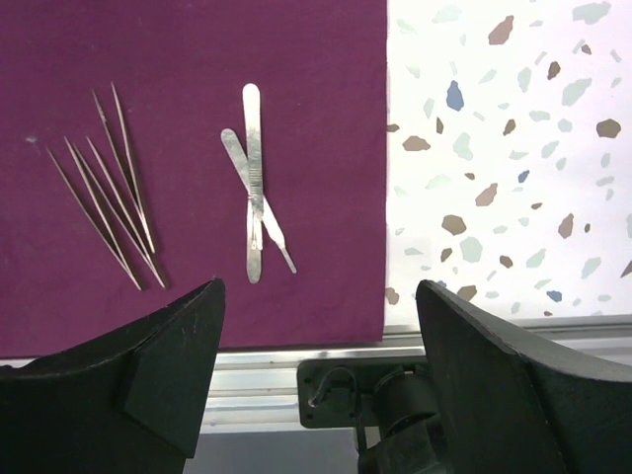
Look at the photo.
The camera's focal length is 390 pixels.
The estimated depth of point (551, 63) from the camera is 28.0 centimeters.
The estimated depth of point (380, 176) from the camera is 30.2 centimeters.
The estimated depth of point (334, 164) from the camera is 29.9 centimeters.
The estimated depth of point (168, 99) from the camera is 28.2 centimeters.
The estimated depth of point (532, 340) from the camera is 8.8 centimeters.
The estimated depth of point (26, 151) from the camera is 29.3 centimeters.
